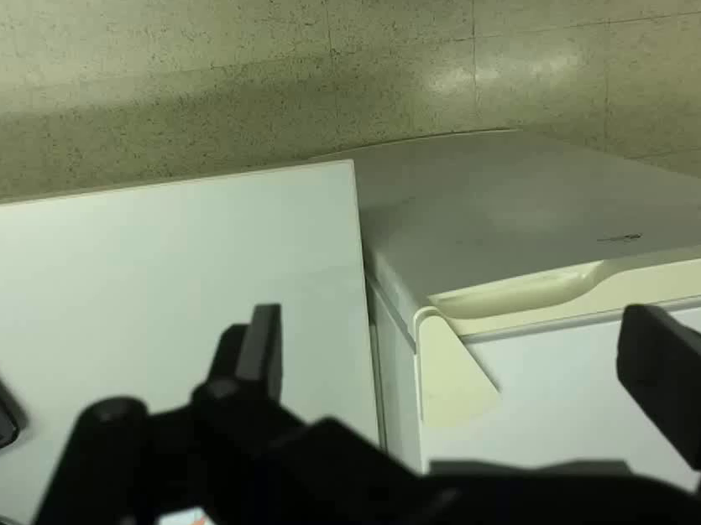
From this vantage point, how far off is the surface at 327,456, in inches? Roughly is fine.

4 inches

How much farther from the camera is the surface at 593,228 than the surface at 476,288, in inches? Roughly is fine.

4 inches

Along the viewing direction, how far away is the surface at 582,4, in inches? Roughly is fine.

54 inches

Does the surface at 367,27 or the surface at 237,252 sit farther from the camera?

the surface at 367,27

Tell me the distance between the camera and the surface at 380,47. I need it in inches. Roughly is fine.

52 inches

